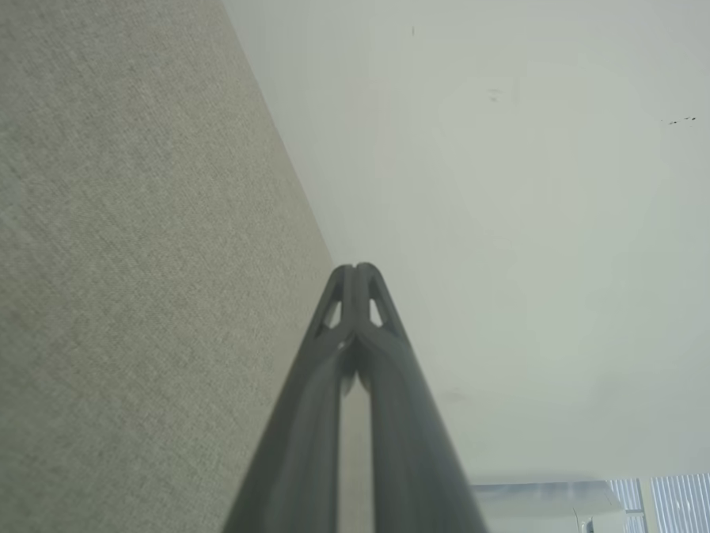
From where the picture was taken, point (586,325) is about 30.8 inches away.
From where the picture was taken, point (506,168) is about 23.1 inches away.
From where the picture was taken, point (558,139) is about 21.7 inches away.
From where the picture was taken, point (250,97) is about 13.8 inches away.
From where the picture was taken, point (119,252) is about 7.2 inches away.
From where the picture was taken, point (492,326) is about 31.8 inches away.
